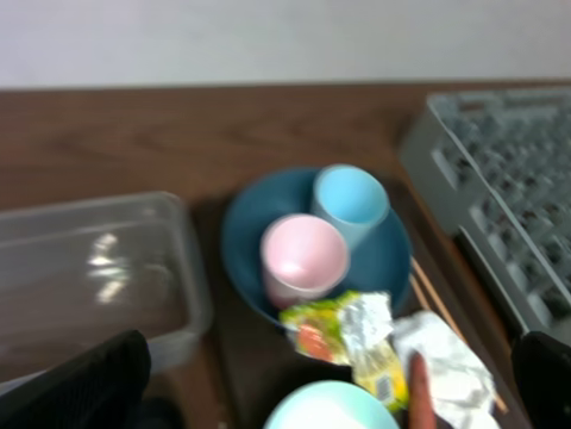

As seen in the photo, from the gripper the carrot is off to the right.
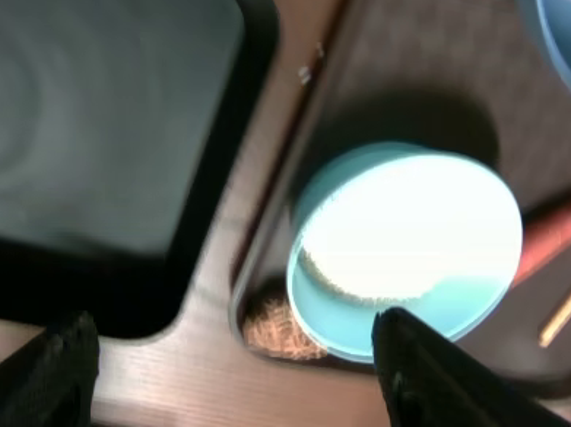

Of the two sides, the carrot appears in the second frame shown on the right.
